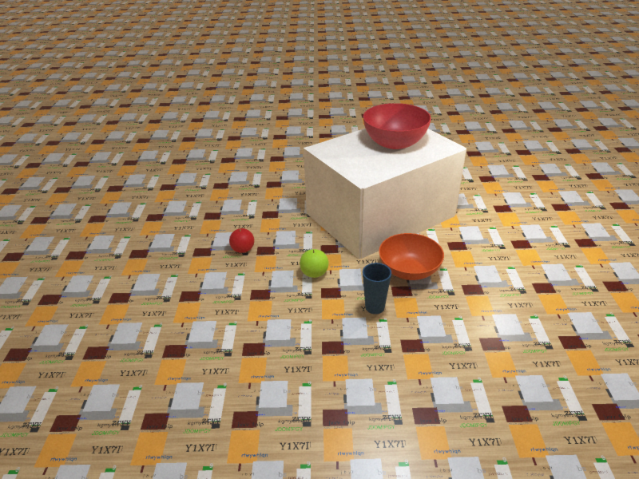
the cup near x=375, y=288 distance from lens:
115 centimeters
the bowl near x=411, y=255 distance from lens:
136 centimeters
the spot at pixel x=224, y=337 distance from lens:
116 centimeters
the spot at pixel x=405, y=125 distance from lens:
146 centimeters
